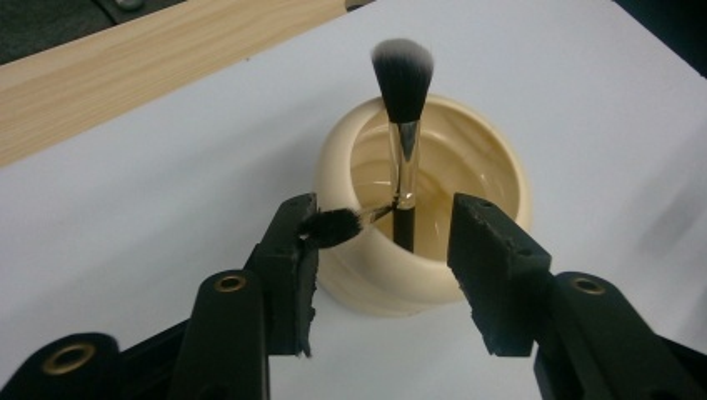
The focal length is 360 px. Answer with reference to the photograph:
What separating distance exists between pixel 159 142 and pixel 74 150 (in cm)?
5.1

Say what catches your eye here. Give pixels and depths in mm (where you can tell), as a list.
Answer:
- cream cup (422, 207)
- brush (402, 82): 147 mm

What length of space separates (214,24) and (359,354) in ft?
0.965

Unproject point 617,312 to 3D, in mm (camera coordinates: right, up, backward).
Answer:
(45, -19, -61)

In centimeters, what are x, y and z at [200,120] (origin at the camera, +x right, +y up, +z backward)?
(-10.8, 5.6, -25.4)

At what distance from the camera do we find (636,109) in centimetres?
34.0

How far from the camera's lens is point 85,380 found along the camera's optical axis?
5.2 cm

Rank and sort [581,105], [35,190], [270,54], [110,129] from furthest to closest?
[581,105]
[270,54]
[110,129]
[35,190]

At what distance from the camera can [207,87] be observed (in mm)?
266

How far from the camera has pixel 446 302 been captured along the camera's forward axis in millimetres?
153

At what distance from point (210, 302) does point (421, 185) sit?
0.616ft

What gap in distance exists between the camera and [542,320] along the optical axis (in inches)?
2.85

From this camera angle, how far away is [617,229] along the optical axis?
285mm

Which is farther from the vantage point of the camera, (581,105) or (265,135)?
(581,105)

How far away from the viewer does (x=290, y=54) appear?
11.47 inches

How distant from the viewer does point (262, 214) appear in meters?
0.237

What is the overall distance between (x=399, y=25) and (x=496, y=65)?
95 mm

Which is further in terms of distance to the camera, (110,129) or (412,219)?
(110,129)
